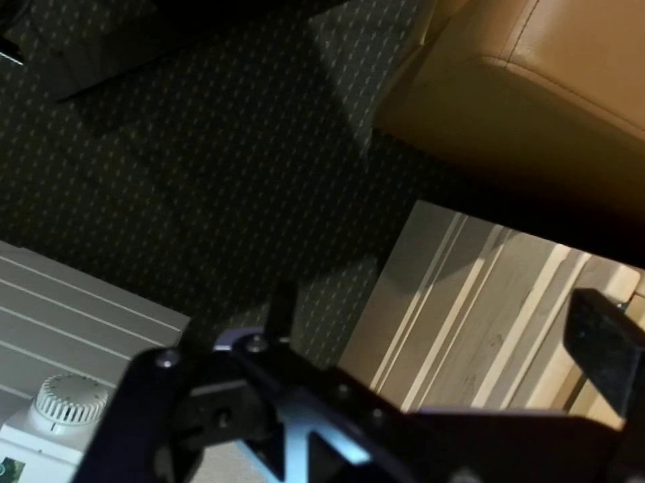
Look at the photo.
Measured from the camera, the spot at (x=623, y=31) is 310 millimetres away.
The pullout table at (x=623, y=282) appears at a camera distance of 326 millimetres.
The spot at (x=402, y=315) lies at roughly 716 millimetres from the camera.
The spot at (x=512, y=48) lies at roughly 319 millimetres from the camera.
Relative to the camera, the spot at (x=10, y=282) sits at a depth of 727 millimetres.
